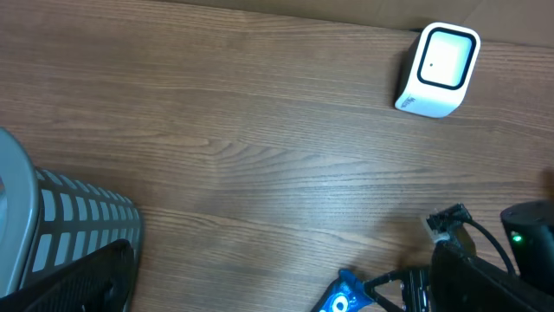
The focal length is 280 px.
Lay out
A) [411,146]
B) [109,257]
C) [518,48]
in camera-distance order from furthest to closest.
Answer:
[518,48] > [411,146] > [109,257]

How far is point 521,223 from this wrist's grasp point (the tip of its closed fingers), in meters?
0.253

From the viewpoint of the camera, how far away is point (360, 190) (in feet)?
1.502

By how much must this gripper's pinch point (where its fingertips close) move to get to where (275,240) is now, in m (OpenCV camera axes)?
(-0.004, 0.098, 0.348)

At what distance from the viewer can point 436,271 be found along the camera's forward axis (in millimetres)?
89

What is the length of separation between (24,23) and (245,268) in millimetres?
598

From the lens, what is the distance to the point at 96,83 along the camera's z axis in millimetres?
494

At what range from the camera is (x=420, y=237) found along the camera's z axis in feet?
1.457

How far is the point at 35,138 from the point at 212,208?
33.1 centimetres

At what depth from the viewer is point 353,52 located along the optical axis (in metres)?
0.505

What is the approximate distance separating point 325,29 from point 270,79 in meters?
0.141

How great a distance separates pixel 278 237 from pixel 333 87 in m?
0.271

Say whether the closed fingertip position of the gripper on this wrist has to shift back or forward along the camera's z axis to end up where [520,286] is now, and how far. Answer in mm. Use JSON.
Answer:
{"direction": "back", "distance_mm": 31}

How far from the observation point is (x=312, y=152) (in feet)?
1.541

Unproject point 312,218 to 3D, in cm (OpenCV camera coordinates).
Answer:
(5.4, 9.9, 44.9)

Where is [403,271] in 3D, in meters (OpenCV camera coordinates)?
(0.136, 0.125, 0.305)

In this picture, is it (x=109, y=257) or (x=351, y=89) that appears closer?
(x=109, y=257)

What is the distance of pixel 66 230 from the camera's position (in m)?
0.240

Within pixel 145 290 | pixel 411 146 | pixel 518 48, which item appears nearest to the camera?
pixel 145 290

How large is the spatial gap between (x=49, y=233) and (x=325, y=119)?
1.279 ft

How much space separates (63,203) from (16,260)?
0.250ft

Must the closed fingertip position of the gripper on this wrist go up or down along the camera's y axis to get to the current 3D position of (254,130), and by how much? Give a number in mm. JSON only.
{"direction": "up", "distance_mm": 79}

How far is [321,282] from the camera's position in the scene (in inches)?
16.98

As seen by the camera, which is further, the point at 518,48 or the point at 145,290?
the point at 518,48

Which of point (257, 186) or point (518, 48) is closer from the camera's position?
point (257, 186)

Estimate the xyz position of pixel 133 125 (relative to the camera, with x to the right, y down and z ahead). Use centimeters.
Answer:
(-24.9, -5.4, 47.9)

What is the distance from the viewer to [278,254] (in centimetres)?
43.9
